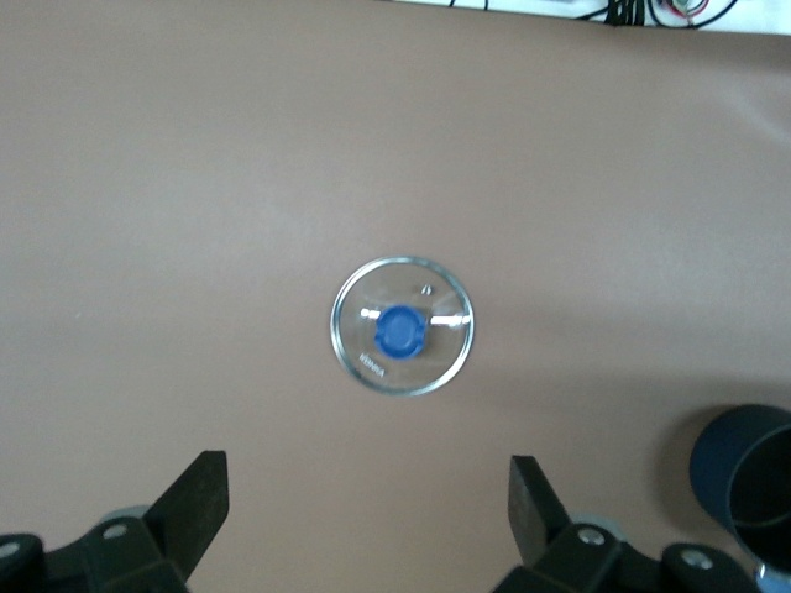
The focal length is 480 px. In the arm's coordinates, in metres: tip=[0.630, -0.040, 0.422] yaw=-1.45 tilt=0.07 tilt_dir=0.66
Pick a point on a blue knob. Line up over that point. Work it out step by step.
Blue knob: pixel (399, 339)
Where the gripper would land: (403, 349)
Offset right in the image ≈ -0.005 m
Offset up in the image ≈ 0.012 m
Image right, in the arm's axes = (cos(yaw), sin(yaw)) = (cos(-1.45), sin(-1.45)) = (0.121, -0.993)
Image up, in the arm's axes = (-sin(yaw), cos(yaw)) = (0.993, 0.121)
Move = offset right × image right + offset up × image up = -0.005 × (0.121, -0.993) + 0.012 × (0.993, 0.121) = (0.011, 0.006) m
Target = tip + move = (0.630, -0.040) + (0.011, 0.006) = (0.641, -0.034) m
Length of the move = √(0.011² + 0.006²) = 0.013 m
Lined up before the move (within 0.02 m)? 0.013 < 0.02, so yes
